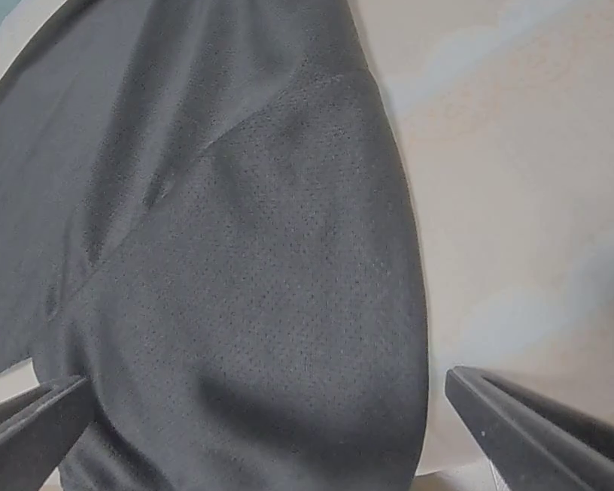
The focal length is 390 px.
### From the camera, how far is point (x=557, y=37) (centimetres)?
9.8 centimetres.

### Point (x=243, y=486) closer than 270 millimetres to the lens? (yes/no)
Yes.

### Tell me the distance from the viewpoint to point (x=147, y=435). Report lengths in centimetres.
12.5 centimetres.

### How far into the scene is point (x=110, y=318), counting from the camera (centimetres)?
13.9 centimetres.

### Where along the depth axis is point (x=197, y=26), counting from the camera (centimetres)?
19.0 centimetres.

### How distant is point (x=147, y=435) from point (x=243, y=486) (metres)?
0.038 metres.

